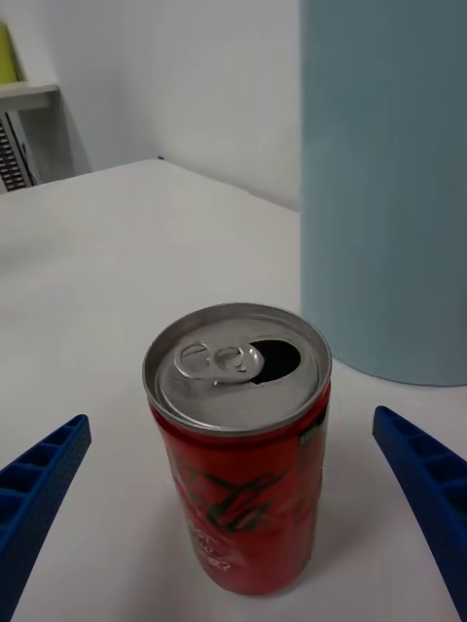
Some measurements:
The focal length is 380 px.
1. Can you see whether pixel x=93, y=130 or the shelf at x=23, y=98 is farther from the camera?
the shelf at x=23, y=98
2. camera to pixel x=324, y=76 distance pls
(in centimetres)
17.2 cm
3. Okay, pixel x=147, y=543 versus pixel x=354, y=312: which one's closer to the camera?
pixel x=147, y=543
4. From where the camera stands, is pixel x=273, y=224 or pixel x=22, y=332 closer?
pixel x=22, y=332
